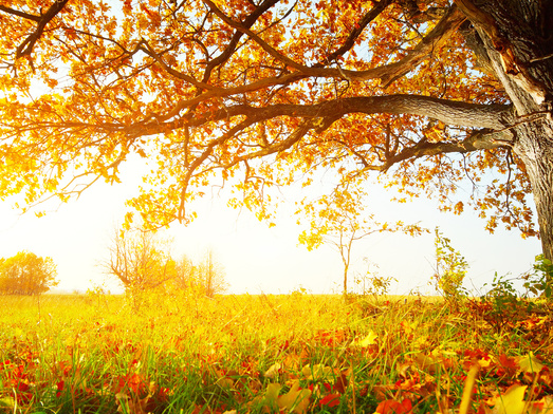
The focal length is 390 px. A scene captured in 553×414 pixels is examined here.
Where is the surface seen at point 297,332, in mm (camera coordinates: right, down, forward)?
(192, 1102, 3446)

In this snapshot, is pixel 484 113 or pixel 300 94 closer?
pixel 484 113

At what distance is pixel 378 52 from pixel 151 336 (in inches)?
313

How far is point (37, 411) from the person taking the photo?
2012 millimetres

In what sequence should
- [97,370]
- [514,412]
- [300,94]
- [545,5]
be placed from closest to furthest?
[514,412], [97,370], [545,5], [300,94]

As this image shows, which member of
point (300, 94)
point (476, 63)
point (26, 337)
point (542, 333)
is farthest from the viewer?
point (300, 94)

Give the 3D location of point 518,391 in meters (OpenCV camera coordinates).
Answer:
(0.74, 0.57, 1.16)

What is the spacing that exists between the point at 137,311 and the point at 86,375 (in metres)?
5.22

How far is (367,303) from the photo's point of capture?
5145mm

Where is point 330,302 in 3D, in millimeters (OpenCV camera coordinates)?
(810, 1422, 5795)

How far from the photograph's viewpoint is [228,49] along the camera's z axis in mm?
7463

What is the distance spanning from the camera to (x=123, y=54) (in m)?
7.09

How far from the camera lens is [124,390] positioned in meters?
2.17

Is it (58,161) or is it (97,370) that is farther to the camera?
(58,161)

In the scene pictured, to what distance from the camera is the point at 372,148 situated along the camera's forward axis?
10.1 metres

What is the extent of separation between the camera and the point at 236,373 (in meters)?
2.52

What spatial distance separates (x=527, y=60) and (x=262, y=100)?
16.9 ft

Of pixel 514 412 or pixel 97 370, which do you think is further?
pixel 97 370

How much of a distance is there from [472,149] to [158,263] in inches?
351

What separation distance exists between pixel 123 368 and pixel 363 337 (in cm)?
183

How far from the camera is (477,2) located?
16.9 feet

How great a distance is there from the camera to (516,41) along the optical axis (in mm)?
5074

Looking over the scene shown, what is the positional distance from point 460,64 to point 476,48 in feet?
10.6
